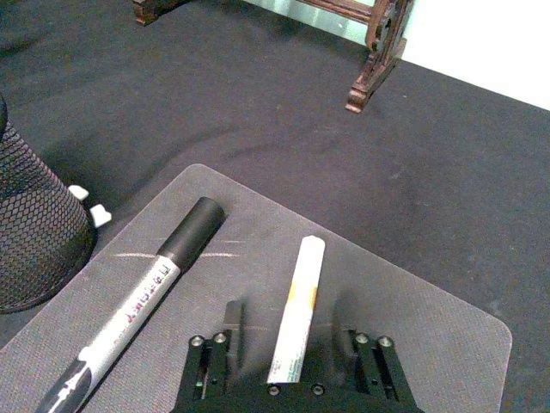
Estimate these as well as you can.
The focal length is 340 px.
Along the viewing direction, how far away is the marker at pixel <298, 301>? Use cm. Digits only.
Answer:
17.8
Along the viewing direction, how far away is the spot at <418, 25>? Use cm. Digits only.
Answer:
30.4
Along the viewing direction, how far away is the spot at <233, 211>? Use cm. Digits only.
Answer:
22.7
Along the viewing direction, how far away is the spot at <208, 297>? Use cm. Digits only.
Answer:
19.4
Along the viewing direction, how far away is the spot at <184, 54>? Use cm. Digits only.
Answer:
33.2
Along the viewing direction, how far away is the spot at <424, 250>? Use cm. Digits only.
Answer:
21.2
